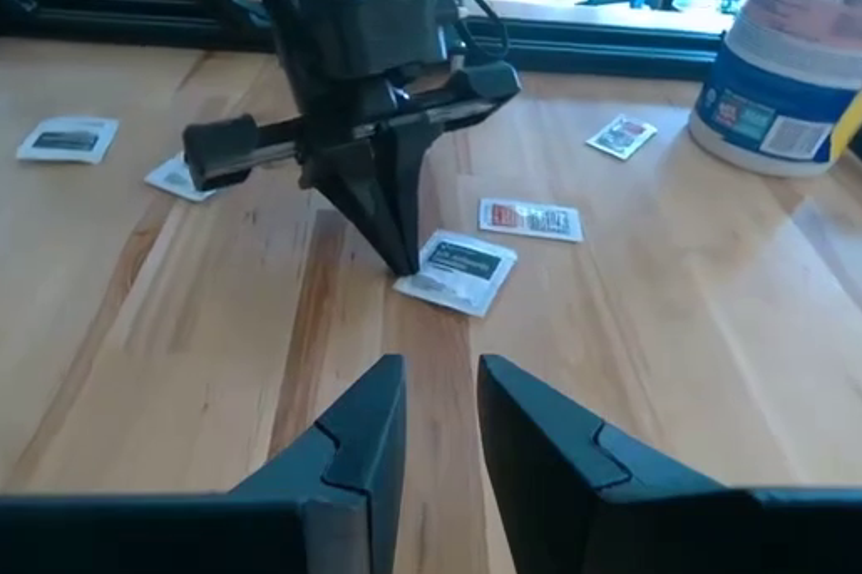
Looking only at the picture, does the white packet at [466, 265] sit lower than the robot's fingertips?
No
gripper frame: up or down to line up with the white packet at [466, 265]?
Down
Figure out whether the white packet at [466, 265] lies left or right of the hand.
Right
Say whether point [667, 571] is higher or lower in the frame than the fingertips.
Lower
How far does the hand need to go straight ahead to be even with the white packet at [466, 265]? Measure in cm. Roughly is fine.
About 19 cm
